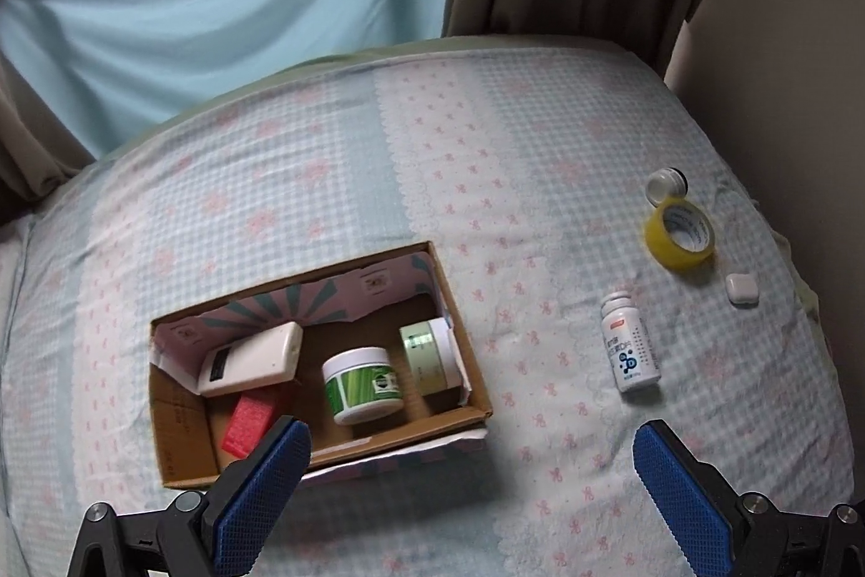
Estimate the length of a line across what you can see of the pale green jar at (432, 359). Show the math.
Actual span ≈ 6.8 cm
Edge pixels: (422, 322), (441, 392)
Span in pixels = sqrt((441 - 422)^2 + (392 - 322)^2) = 73 px
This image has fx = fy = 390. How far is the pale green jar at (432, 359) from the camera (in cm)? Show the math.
Distance = focal length * actual span / span in pixels = 390 * 6.8 / 73 = 36.3 cm
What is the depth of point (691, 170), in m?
0.54
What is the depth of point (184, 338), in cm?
34.4
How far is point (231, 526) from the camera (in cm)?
6.4
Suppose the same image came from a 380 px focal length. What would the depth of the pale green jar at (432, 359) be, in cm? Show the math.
Distance = focal length * actual span / span in pixels = 380 * 6.8 / 73 = 35.4 cm
